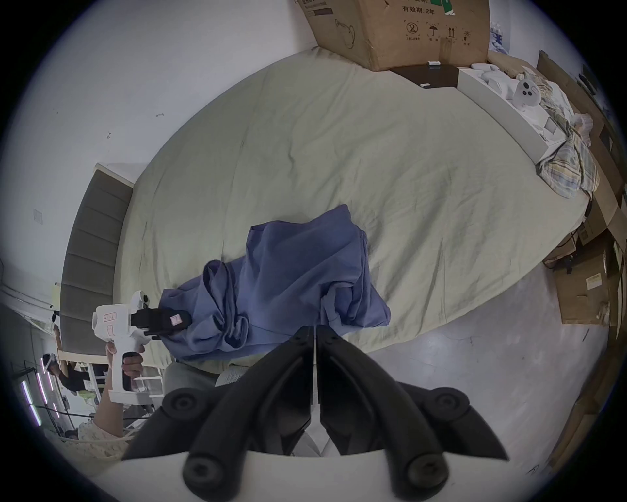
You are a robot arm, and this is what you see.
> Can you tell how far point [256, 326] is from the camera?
21.9 cm.
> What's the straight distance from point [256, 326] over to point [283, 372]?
17.2 cm.
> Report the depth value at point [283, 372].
6.5 cm.
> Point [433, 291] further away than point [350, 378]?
Yes.
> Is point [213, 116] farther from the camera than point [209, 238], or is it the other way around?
Point [213, 116].
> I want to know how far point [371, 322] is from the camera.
18.7 cm.
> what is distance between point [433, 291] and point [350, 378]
18.8 cm.
